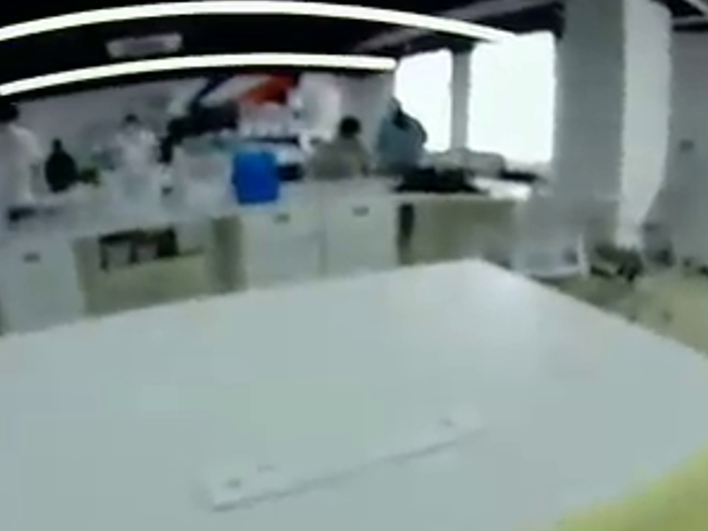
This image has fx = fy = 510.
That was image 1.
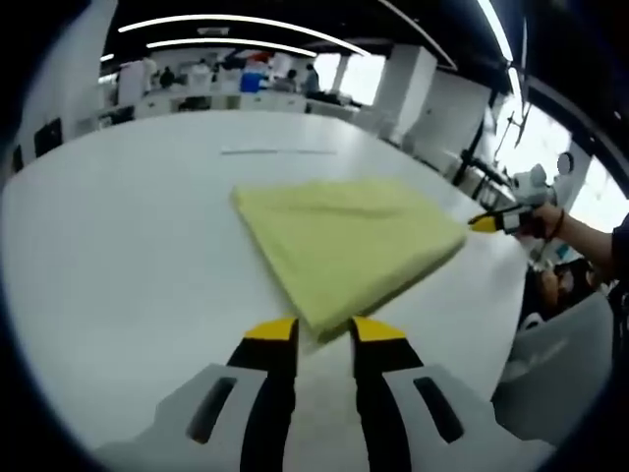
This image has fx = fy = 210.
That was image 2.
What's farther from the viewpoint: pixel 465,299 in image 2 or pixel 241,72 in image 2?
Pixel 241,72 in image 2
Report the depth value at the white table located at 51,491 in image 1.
40 cm
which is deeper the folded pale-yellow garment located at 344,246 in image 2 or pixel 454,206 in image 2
Pixel 454,206 in image 2
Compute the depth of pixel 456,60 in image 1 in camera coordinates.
580 cm
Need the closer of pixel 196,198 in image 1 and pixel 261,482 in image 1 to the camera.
Pixel 261,482 in image 1
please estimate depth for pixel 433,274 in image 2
25 cm
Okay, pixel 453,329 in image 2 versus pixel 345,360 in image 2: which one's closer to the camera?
Pixel 345,360 in image 2
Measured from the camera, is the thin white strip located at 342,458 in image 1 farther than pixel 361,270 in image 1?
No
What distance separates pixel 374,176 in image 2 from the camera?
46 cm
